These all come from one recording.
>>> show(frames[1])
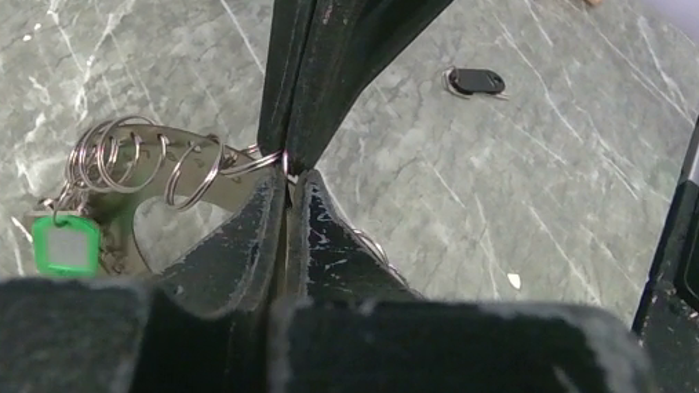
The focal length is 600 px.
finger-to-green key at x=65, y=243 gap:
9.4 centimetres
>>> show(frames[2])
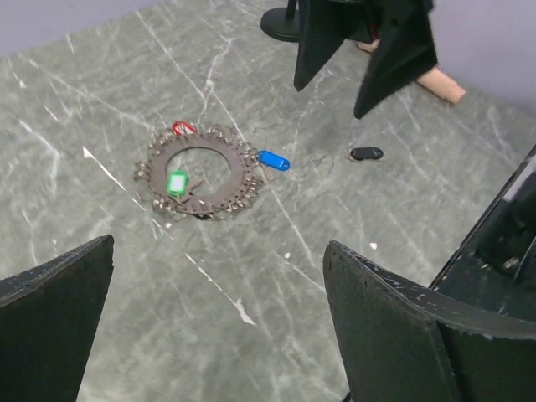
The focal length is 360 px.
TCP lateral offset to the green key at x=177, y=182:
left by 6.5 centimetres
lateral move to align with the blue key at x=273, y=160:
right by 6.0 centimetres
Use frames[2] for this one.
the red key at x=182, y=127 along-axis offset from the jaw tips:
33.2 centimetres
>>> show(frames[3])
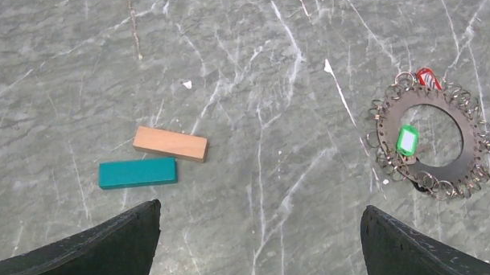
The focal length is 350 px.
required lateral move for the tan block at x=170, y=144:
left
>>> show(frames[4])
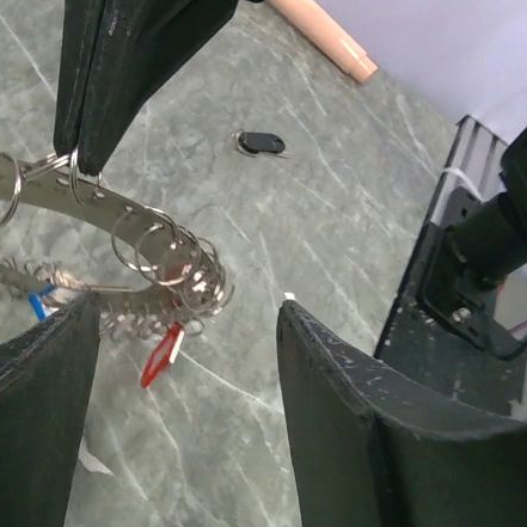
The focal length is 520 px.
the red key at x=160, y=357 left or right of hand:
left
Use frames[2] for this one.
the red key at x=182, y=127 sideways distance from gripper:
left by 6.8 centimetres
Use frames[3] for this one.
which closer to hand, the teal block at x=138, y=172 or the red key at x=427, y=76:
the teal block
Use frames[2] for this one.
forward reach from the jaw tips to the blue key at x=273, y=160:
27.7 centimetres
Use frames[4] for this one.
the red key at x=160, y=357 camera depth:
29.2 centimetres
